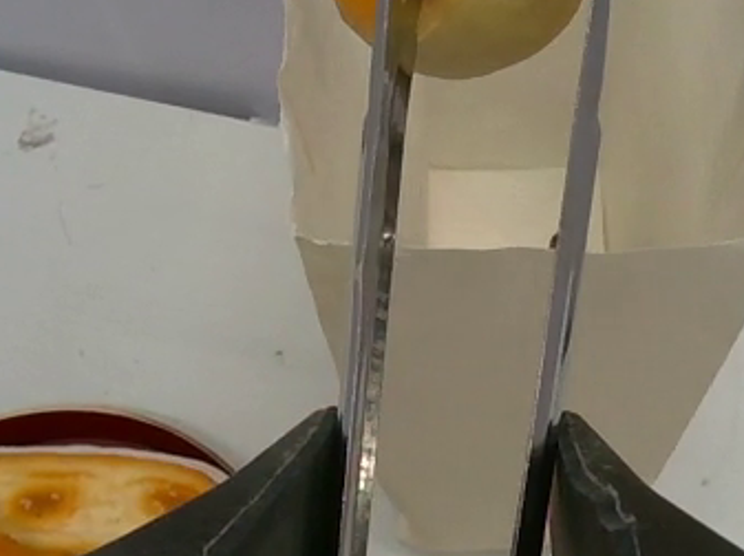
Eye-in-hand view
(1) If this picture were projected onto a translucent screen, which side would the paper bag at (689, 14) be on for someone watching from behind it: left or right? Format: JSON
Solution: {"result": "left"}
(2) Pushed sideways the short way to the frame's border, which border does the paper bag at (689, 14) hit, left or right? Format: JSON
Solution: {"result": "right"}
